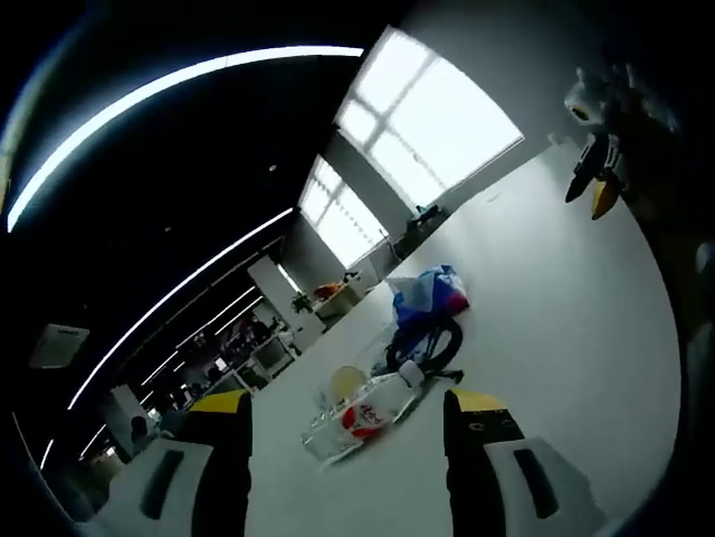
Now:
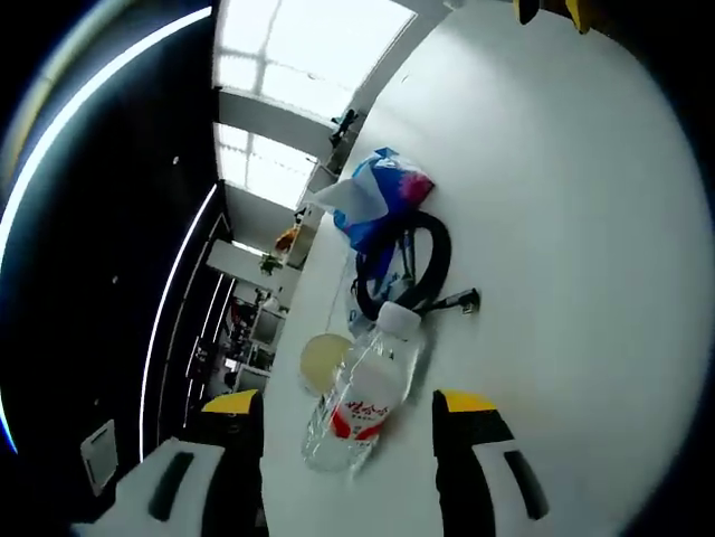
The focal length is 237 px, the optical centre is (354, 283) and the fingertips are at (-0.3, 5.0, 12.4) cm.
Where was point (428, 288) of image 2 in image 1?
[436, 364]
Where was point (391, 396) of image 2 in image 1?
[389, 414]
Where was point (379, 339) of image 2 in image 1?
[395, 379]
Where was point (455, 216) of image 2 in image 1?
[473, 331]
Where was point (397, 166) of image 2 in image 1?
[451, 283]
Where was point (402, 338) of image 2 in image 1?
[409, 384]
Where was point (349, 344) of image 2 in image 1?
[369, 379]
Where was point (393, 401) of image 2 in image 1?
[388, 417]
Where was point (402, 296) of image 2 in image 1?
[419, 363]
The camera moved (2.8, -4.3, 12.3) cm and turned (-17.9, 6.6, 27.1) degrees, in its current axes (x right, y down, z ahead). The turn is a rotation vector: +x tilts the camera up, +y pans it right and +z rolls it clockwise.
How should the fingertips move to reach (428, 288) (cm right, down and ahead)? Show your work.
In image 1: (436, 364)
Lens distortion: too large to triangulate
Depth by eye ≈ 20.0 cm
Right of the camera ≈ 6.4 cm
Down from the camera ≈ 0.4 cm
Offset = (right, down, depth) − fingertips = (6.4, 0.4, 20.0) − (-0.3, 5.0, 12.4) = (6.7, -4.6, 7.6) cm
Would closing now pinch that exact spot? no
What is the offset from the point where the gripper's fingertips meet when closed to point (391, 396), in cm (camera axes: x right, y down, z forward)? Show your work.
In image 1: (389, 414)
Lens distortion: too large to triangulate
Depth by eye ≈ 17.5 cm
Right of the camera ≈ 3.0 cm
Down from the camera ≈ 9.1 cm
Offset = (right, down, depth) − fingertips = (3.0, 9.1, 17.5) − (-0.3, 5.0, 12.4) = (3.3, 4.1, 5.1) cm
Would closing now pinch that exact spot? no
